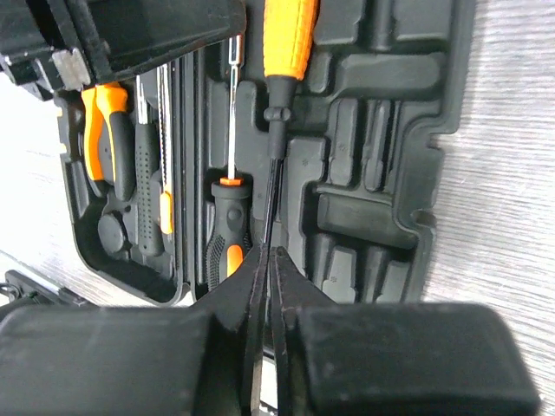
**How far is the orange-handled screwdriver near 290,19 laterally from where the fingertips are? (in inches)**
The left/right displacement of the orange-handled screwdriver near 290,19 relative to the tool tip is 0.4 inches right.

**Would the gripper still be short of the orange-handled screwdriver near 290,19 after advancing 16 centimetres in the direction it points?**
Nope.

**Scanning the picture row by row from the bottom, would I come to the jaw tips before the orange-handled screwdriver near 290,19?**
Yep.

